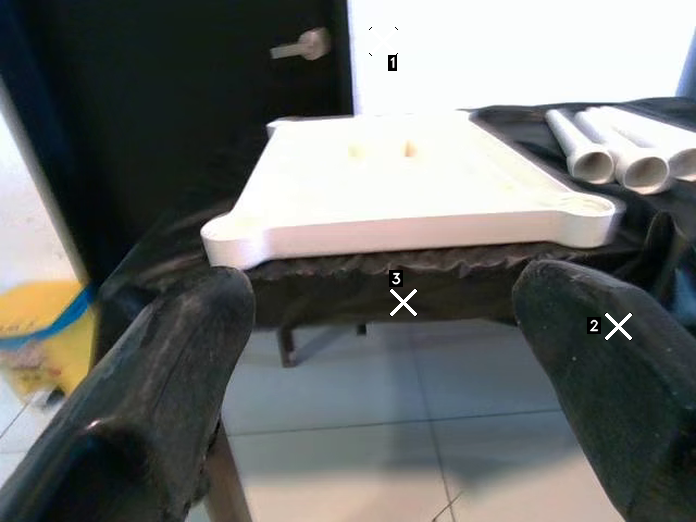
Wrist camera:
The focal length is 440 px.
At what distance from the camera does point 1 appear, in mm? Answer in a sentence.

From where the picture was taken, point 1 is about 954 mm away.

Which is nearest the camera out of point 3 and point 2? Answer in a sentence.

Of point 3 and point 2, the lower depth value goes to point 2.

